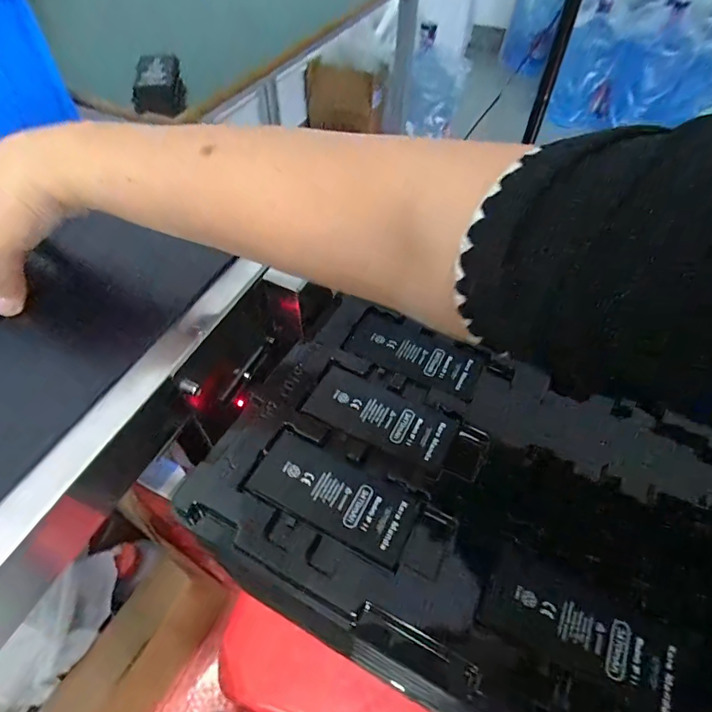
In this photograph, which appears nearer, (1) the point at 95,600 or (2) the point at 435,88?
(1) the point at 95,600

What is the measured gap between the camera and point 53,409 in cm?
36.0

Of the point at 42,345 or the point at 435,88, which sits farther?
the point at 435,88

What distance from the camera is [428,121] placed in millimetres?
1544

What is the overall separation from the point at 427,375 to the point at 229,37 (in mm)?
1480

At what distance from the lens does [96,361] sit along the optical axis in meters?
0.373

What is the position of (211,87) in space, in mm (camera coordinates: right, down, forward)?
(-529, -982, 1612)

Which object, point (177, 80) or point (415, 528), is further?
point (177, 80)

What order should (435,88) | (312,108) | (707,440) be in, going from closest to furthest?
1. (707,440)
2. (435,88)
3. (312,108)

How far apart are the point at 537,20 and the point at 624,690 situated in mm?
2318

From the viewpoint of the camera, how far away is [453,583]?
24.4 centimetres

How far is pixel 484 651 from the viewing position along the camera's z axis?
0.741 ft

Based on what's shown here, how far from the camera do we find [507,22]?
7.347 feet

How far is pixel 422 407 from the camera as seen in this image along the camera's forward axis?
0.305 m

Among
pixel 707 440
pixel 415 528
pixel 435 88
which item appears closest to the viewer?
pixel 707 440

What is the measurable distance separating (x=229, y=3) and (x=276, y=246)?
4.516ft

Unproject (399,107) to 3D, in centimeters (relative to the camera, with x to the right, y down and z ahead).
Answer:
(15.1, -85.9, 152.6)

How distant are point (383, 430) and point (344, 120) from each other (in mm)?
2030

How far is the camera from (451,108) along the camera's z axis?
1424mm

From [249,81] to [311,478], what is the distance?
5.117 feet

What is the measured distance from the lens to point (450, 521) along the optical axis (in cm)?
25.9

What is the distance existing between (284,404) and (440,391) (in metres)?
0.111

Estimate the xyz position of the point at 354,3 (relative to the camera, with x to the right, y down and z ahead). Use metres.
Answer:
(-0.004, -0.856, 1.072)
